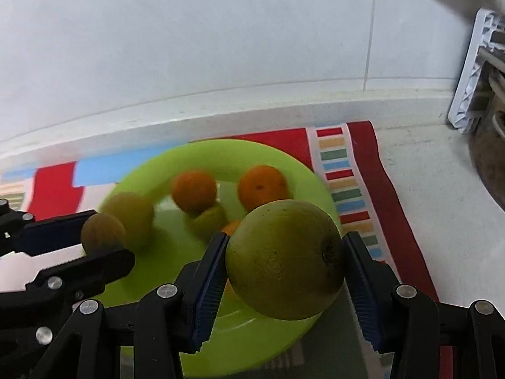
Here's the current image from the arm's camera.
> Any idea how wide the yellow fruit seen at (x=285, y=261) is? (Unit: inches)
1.8 inches.
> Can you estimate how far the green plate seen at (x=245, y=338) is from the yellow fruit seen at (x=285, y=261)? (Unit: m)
0.104 meters.
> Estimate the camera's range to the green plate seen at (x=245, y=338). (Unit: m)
0.151 meters.
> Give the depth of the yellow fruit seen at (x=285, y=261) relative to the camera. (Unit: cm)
8.9 centimeters.
